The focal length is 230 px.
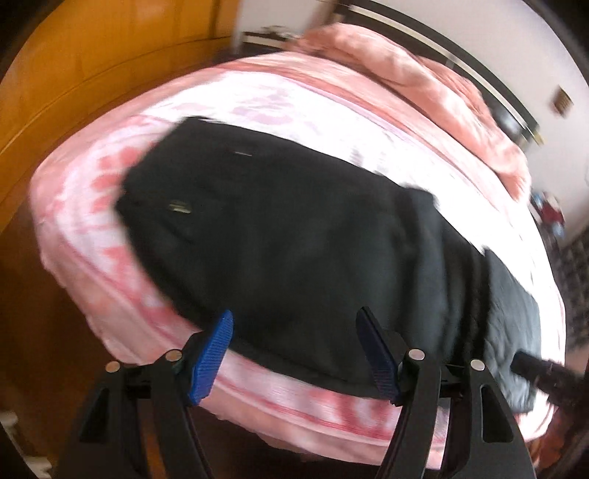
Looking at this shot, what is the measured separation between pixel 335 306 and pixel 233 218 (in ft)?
0.334

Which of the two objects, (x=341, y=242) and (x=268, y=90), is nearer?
(x=341, y=242)

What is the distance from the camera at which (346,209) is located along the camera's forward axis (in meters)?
0.196

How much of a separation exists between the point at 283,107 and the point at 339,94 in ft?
0.771

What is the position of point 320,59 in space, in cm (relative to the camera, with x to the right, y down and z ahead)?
(12.1, -88.6, 76.4)

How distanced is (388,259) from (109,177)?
0.314 metres

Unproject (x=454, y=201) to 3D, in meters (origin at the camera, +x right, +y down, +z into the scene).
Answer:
(0.318, -0.098, 0.361)

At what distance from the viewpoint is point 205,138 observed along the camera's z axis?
0.673ft

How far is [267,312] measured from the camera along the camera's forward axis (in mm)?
145

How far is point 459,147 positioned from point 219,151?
3.029ft

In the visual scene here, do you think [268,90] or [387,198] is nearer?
[387,198]

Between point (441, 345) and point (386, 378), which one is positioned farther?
point (441, 345)

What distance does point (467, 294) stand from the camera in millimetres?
195

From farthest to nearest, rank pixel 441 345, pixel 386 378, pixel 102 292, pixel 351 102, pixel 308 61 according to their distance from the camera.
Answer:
pixel 308 61
pixel 351 102
pixel 441 345
pixel 102 292
pixel 386 378

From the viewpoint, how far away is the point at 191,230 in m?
0.164

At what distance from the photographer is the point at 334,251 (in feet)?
0.571

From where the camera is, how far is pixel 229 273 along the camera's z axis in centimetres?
15.5

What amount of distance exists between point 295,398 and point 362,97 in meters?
0.706

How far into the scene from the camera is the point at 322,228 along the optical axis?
7.16 inches

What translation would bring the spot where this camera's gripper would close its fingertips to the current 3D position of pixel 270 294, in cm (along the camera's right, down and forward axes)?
(-1.6, -0.5, 2.0)

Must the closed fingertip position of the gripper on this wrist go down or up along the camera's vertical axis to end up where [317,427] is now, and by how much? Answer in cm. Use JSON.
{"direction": "down", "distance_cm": 9.7}

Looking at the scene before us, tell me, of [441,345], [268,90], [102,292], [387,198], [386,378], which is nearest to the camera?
[386,378]

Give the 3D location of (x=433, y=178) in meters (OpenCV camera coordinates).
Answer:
(0.280, -0.145, 0.378)

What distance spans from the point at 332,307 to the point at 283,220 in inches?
2.99

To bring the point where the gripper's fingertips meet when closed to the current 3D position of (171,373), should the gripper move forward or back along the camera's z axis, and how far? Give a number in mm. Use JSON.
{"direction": "back", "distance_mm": 71}

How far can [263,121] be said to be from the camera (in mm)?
306

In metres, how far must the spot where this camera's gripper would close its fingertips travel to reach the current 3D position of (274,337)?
0.027
